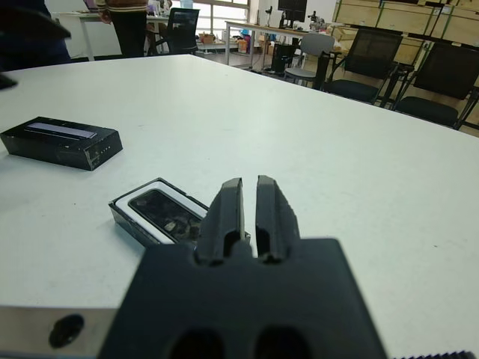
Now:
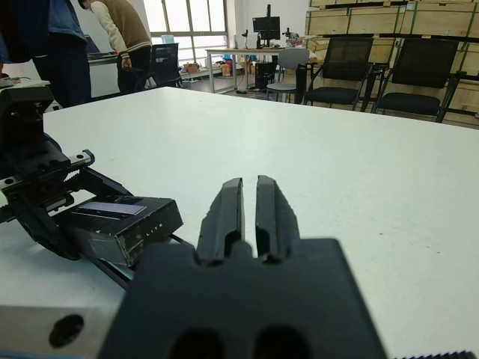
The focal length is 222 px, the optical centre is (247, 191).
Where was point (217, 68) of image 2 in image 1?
[233, 43]
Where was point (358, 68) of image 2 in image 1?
[382, 66]
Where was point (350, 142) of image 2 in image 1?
[393, 144]
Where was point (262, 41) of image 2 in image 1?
[285, 21]
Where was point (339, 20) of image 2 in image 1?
[370, 12]
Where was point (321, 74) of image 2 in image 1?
[343, 65]
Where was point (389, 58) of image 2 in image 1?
[414, 60]
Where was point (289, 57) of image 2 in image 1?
[312, 43]
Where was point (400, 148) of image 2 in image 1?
[445, 158]
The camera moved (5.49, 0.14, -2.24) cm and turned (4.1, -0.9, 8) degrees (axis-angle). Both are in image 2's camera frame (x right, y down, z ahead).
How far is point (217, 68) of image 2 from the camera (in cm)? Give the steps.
Same point in image 1: (233, 43)
Lens distortion: small
Corrected for the turn = (233, 43) rotated by (-4.1, 0.9, -8) degrees = (219, 68)
Parallax in x = 219 - 217 = 2 px, too small to triangulate
Depth by eye: about 458.7 cm
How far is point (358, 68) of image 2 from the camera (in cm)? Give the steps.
Same point in image 1: (382, 66)
Lens distortion: small
Corrected for the turn = (382, 66) rotated by (-4.1, 0.9, -8) degrees = (364, 68)
Parallax in x = 364 - 358 = 6 px, too small to triangulate
Depth by eye: about 229.2 cm
